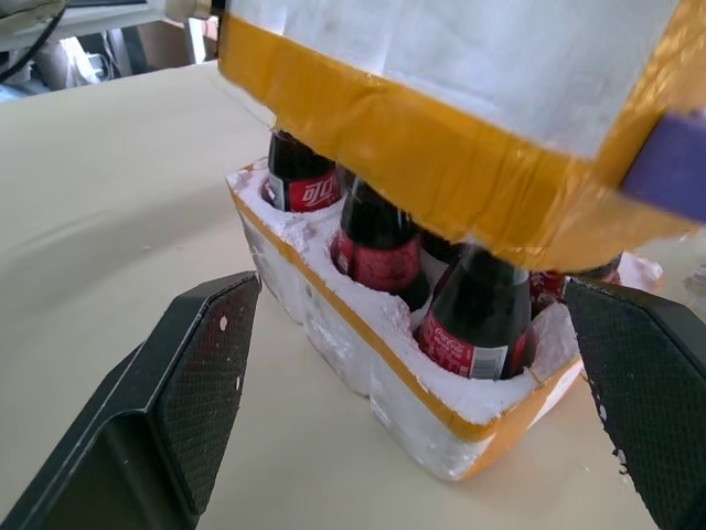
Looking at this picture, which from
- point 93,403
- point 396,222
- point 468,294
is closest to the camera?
point 93,403

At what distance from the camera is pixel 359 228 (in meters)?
0.246

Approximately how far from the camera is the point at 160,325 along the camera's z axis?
7.3 cm

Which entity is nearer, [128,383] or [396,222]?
[128,383]

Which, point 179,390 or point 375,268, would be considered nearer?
point 179,390

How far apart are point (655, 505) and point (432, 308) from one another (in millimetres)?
147

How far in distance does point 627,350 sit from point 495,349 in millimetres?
120

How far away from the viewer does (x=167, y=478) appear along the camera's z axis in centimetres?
6.3

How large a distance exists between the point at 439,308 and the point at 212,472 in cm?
15.0

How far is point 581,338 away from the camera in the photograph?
3.79 inches

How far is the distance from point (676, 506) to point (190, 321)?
81 mm

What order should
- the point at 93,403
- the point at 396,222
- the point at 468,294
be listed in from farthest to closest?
1. the point at 396,222
2. the point at 468,294
3. the point at 93,403

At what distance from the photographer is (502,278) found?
181 mm

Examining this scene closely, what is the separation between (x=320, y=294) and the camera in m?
0.261

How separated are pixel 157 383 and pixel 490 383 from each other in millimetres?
172

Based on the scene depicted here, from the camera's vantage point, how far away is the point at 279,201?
0.303 meters

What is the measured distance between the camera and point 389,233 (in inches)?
9.52

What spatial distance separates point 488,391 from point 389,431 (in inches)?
3.52

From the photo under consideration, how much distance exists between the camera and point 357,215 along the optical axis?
0.800ft

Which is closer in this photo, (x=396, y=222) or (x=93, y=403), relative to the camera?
(x=93, y=403)

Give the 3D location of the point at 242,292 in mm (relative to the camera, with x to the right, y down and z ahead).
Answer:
(-23, 6, 93)

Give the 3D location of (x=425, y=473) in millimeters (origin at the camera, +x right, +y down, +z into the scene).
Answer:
(47, 128, 265)

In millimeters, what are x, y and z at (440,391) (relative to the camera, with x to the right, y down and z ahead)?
(42, 57, 197)
